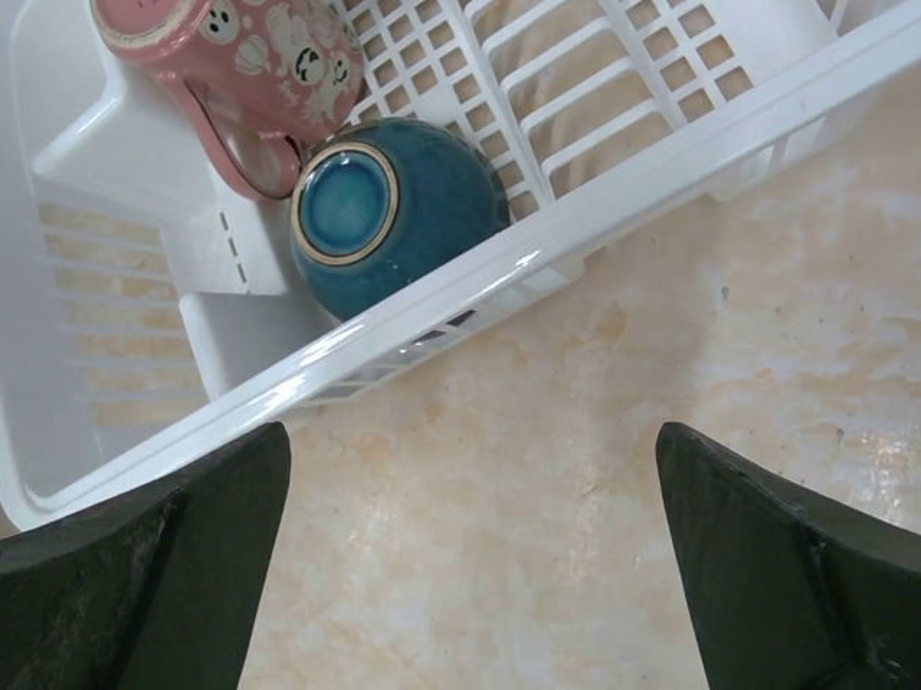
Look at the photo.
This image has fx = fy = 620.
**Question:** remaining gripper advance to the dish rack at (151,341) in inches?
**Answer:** 6.2 inches forward.

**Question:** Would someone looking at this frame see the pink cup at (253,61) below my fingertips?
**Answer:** No.

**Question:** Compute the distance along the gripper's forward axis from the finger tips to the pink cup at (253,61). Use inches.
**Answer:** Roughly 9.1 inches.

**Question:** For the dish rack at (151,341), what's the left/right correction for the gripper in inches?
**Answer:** 7.7 inches to the left, roughly.

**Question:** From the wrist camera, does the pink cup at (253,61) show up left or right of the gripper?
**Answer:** I'd say left.

